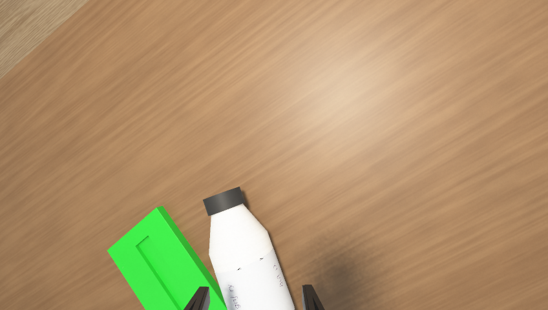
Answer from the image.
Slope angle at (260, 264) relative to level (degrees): 46
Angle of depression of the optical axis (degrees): 77
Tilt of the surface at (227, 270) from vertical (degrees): 78
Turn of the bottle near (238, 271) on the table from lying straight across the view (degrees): 69
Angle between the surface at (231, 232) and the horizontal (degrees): 27
